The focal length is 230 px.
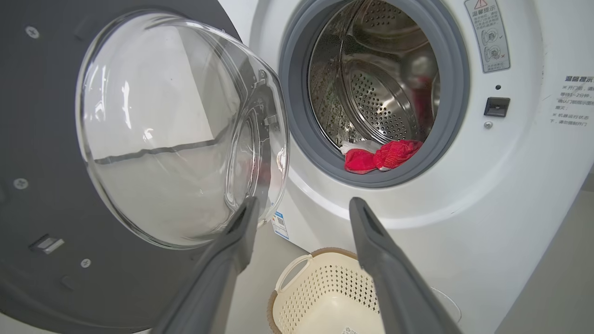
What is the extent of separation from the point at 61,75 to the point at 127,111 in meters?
0.052

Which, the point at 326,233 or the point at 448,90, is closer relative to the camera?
the point at 448,90

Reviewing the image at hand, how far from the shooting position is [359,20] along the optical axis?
2.110ft

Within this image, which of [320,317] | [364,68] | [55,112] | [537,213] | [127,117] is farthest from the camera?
[364,68]

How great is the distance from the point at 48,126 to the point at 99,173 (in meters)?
0.048

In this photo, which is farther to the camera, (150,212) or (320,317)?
(320,317)

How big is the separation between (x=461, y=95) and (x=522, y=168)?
0.111 m

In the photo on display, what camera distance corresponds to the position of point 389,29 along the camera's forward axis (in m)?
0.602

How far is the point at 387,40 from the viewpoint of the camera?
62.1cm

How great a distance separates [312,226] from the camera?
612 mm

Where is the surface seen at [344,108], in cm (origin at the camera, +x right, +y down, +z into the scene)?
(16.6, -27.0, 78.8)

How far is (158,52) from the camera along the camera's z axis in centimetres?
23.2

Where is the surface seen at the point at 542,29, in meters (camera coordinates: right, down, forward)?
(0.231, -0.146, 0.194)

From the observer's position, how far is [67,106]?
16.4 centimetres

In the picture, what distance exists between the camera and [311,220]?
60.1 cm

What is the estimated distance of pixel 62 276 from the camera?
0.524 ft

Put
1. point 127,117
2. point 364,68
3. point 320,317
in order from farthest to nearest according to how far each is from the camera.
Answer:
point 364,68, point 320,317, point 127,117

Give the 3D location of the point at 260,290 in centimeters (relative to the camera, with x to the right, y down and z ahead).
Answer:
(-10.2, 29.4, 63.7)

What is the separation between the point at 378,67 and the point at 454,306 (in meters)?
0.645

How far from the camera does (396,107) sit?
70.0 centimetres

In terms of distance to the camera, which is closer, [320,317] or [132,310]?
[132,310]

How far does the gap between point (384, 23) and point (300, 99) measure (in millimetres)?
350

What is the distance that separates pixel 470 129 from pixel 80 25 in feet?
1.380
